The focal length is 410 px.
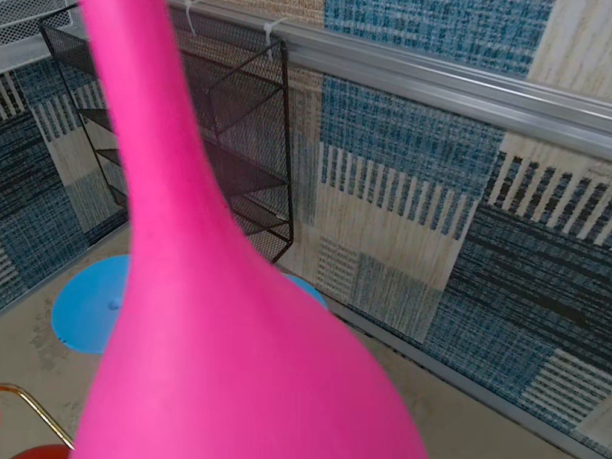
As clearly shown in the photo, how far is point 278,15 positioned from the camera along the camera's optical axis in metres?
0.51

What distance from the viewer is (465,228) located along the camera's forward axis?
20.22 inches

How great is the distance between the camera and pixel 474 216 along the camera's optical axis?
1.640 ft

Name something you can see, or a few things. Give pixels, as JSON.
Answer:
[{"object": "pink wine glass", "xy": [244, 398]}]

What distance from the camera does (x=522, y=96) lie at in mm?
355

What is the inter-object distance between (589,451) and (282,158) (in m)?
0.55

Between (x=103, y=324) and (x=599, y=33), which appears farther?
(x=599, y=33)

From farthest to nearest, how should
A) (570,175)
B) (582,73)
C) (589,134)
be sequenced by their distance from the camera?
(570,175) > (582,73) > (589,134)

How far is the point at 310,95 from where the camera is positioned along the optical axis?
0.55 meters

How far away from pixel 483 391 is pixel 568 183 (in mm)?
312

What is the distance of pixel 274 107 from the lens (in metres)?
0.56

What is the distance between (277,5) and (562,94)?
1.030 ft

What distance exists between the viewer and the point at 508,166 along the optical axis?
1.474 ft

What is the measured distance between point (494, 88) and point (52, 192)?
0.72 meters

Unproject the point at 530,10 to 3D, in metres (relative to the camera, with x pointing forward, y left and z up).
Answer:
(0.370, -0.180, 0.165)

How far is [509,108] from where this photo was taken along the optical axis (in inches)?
14.60

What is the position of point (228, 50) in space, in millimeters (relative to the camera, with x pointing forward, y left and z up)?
(527, 101, 209)

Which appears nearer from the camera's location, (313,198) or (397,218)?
(397,218)
